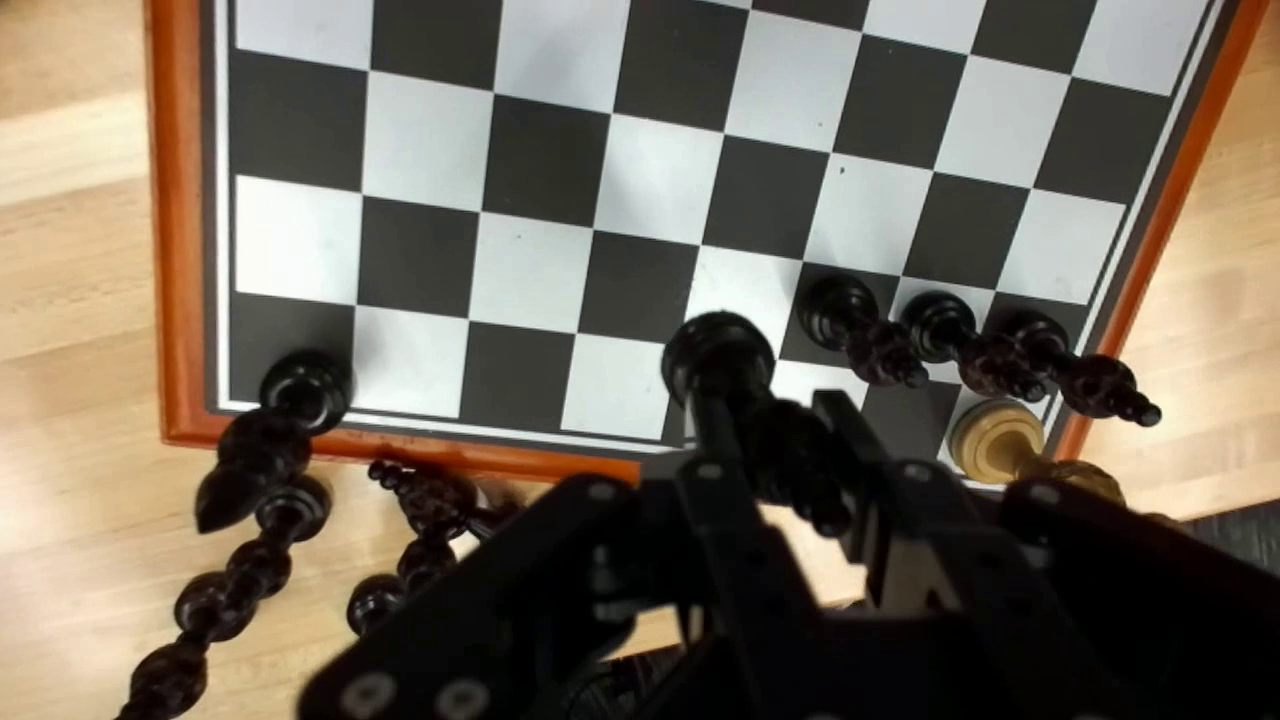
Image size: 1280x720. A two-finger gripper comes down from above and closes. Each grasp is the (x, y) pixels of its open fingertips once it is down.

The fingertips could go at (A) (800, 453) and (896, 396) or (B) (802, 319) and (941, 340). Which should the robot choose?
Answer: B

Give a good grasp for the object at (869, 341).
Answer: [[865, 389], [878, 293]]

